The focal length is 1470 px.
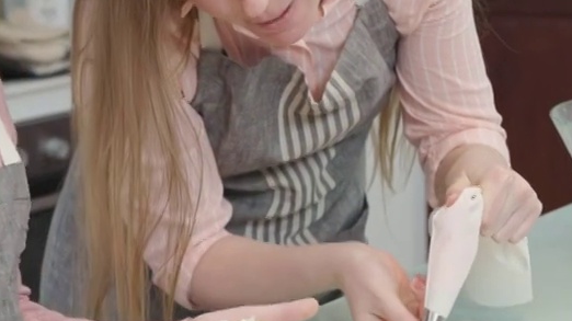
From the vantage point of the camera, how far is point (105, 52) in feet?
5.44

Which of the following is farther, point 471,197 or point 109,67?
point 109,67

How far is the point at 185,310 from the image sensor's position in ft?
5.91

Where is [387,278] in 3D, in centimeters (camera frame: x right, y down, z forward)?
(10, 11, 144)

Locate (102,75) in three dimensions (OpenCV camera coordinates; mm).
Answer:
(-208, -97, 1662)

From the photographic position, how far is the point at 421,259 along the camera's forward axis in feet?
13.4

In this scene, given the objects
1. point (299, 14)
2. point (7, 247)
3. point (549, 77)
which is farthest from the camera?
point (549, 77)

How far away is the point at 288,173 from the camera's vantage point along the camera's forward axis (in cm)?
186

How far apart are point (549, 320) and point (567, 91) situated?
7.95 feet

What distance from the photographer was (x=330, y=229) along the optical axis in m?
1.92

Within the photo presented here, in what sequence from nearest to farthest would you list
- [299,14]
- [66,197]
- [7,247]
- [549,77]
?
1. [7,247]
2. [299,14]
3. [66,197]
4. [549,77]

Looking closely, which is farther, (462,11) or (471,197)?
(462,11)

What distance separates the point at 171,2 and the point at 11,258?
46 cm

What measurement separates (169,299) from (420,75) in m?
0.44

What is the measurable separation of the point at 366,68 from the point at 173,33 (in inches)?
10.2

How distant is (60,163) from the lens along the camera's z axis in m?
3.15

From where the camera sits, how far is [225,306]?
1680mm

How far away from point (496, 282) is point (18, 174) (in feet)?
1.69

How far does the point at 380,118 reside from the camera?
198cm

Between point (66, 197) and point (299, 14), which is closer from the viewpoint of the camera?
point (299, 14)

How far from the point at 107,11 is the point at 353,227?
51 cm

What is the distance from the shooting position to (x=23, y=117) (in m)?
3.08

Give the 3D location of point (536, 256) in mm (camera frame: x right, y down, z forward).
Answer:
(293, 114, 1785)
